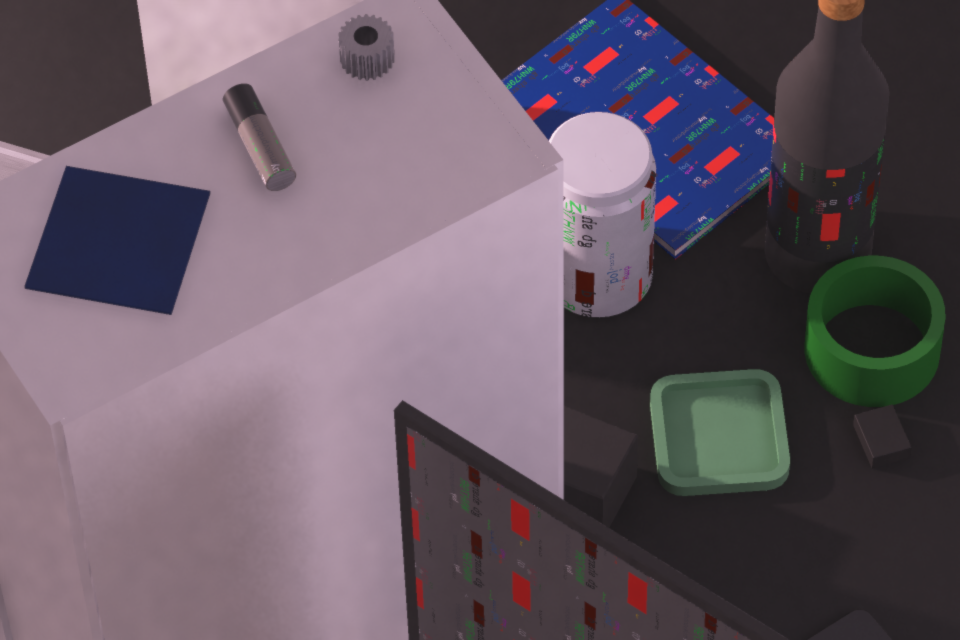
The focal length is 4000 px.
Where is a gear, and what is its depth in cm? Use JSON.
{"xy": [366, 47], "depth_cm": 223.5}
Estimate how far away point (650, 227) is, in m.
2.762
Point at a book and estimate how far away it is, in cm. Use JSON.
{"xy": [669, 105], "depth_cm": 290.7}
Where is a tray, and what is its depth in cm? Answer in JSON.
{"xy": [719, 432], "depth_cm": 276.2}
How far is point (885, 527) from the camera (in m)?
2.721
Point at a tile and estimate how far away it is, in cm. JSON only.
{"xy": [118, 240], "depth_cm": 218.8}
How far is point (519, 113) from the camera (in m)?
2.233
